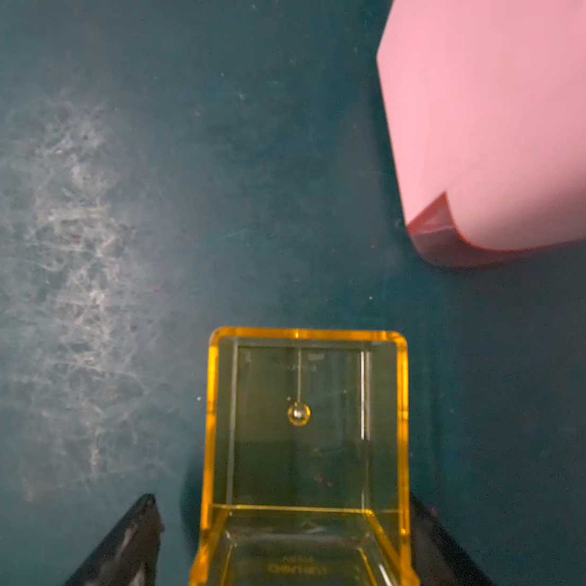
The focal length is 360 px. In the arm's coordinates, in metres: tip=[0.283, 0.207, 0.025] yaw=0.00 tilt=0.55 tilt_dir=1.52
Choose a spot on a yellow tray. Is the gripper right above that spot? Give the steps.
Yellow tray: pixel (306, 430)
Spot straight below the gripper: (268, 498)
Error right in the image ~ 0.011 m
Error up in the image ~ 0.018 m
Image right, in the arm's axes = (cos(yaw), sin(yaw)) = (cos(0.00), sin(0.00)) = (1.000, 0.000)
Image up, in the arm's axes = (-sin(yaw), cos(yaw)) = (0.000, 1.000)
Move = error right * image right + error up * image up = 0.011 * (1.000, 0.000) + 0.018 * (0.000, 1.000) = (0.011, 0.018) m
Target = tip + move = (0.283, 0.207) + (0.011, 0.018) = (0.294, 0.225) m
Length of the move = sqrt(0.011**2 + 0.018**2) = 0.021 m
Lined up (within 0.02 m)? 0.021 >= 0.02, so no
